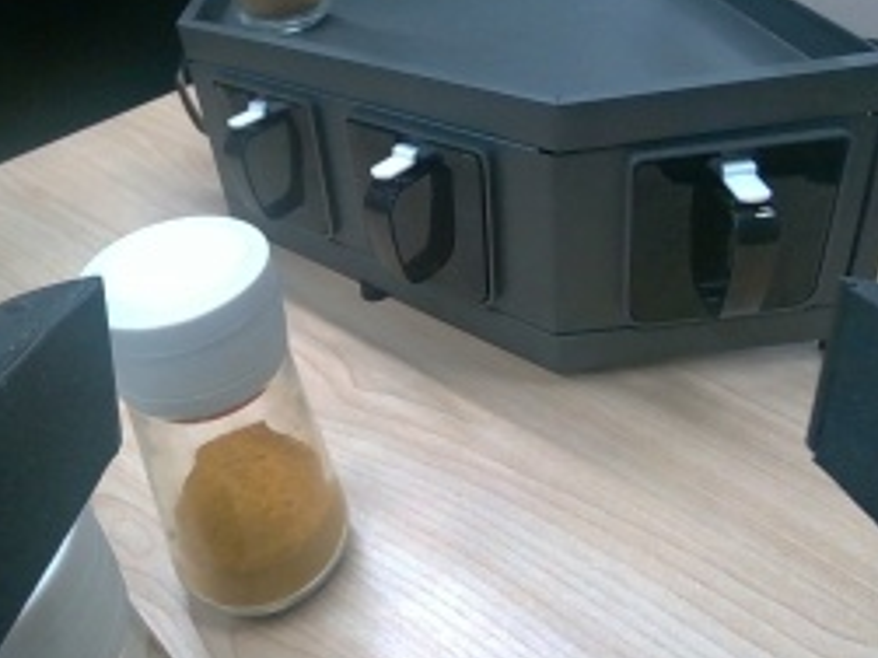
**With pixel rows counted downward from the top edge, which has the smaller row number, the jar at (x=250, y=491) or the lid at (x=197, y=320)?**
the lid

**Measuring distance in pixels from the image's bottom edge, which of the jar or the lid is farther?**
the lid

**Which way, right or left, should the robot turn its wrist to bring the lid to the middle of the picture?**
left

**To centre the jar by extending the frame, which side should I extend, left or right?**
left

